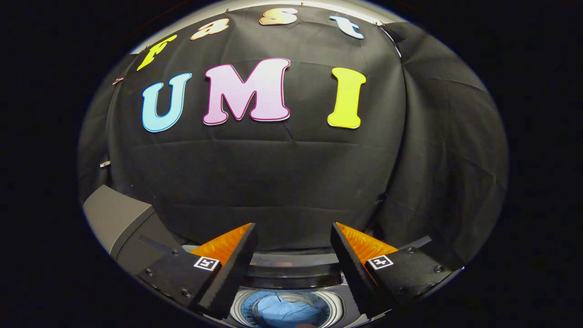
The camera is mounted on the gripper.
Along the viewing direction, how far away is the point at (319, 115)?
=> 54.9cm
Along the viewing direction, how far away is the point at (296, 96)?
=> 51.3cm
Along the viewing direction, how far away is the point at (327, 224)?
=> 75.2cm
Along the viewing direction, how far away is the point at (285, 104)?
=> 52.3cm
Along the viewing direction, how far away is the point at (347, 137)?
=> 59.1cm
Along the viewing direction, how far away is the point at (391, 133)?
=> 59.3cm
